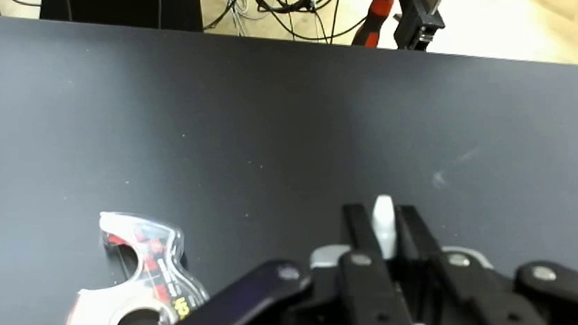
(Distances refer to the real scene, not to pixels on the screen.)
The direct distance between pixel (352,78) and pixel (392,64) works out to 4 cm.
Seen from the camera, pixel (245,106) lies at a depth of 33 cm.
Pixel (258,18) has a depth from the camera of 144 cm.
The range from the camera to pixel (377,15) is 52 cm.
Pixel (392,64) lies at roughly 39 cm from the camera.
Seen from the camera, pixel (352,78) lies at a depth of 37 cm.
As far as I can tell, pixel (78,314) is 22 cm from the camera.
